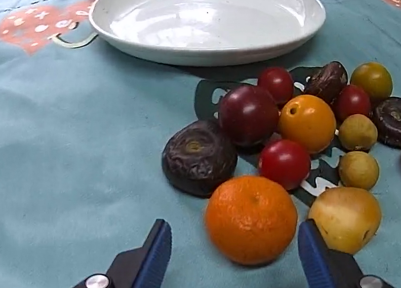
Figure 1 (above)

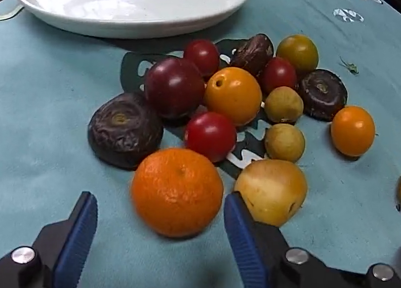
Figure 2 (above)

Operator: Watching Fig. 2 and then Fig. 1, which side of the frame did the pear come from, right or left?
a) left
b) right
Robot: a
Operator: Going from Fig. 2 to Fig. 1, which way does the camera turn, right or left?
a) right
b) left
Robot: b
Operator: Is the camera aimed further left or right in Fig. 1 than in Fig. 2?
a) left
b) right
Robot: a
